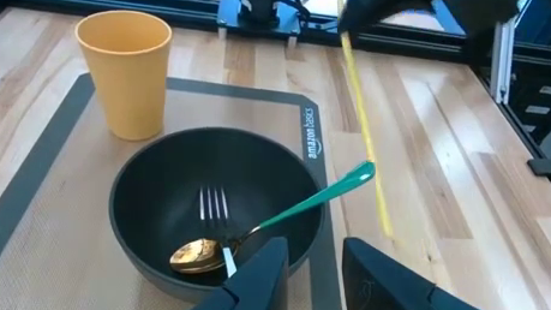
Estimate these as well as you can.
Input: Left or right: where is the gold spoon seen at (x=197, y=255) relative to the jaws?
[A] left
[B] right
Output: A
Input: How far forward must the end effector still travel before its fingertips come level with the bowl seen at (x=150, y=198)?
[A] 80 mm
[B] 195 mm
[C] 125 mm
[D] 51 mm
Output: B
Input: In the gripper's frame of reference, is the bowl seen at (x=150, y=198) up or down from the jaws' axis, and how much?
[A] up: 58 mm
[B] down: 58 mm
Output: B
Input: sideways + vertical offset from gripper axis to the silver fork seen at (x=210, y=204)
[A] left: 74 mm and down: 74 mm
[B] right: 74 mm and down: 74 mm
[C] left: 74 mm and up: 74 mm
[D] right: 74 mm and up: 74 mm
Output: A
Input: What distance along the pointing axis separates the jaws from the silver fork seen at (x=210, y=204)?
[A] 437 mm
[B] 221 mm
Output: B
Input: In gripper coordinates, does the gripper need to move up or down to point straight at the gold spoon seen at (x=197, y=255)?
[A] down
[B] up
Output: A
